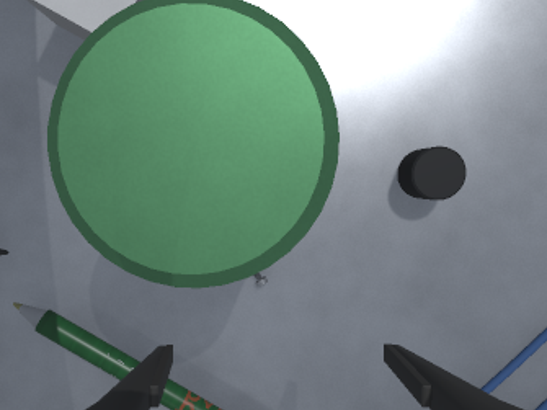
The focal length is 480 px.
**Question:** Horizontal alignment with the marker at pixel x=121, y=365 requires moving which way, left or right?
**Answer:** left

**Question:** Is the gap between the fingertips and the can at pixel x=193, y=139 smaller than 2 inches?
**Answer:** No

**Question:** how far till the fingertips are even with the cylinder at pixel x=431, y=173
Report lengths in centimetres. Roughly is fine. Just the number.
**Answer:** 7

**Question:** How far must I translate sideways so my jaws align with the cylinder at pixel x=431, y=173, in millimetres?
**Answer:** right by 71

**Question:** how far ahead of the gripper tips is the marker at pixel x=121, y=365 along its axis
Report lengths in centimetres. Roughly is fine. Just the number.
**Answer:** 8

